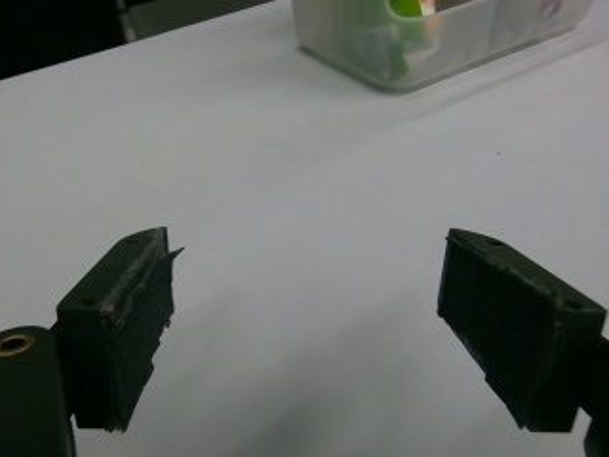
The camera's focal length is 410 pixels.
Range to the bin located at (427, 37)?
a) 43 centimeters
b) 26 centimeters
b
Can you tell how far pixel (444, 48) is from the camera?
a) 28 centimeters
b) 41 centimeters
a
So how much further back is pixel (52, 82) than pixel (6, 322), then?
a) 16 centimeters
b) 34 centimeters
a
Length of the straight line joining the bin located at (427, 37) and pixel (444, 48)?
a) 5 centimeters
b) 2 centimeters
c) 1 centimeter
b
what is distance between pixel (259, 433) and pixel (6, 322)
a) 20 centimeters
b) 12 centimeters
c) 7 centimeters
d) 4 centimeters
b
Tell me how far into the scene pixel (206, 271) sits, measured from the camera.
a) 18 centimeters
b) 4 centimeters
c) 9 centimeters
a
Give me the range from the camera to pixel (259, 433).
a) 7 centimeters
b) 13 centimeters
b
